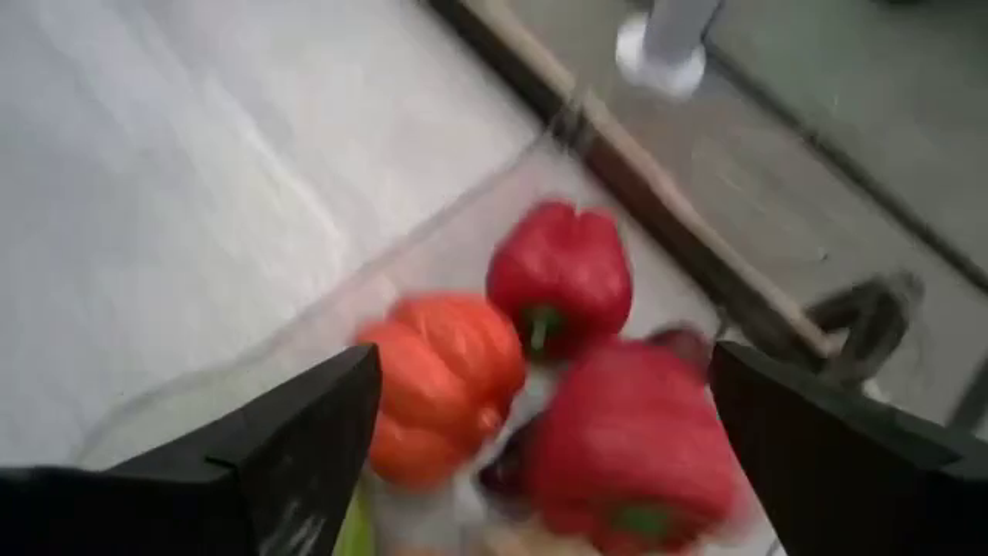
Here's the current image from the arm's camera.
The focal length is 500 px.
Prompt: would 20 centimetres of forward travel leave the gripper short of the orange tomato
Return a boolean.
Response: False

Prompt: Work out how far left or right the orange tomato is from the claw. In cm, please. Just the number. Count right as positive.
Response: -3.2

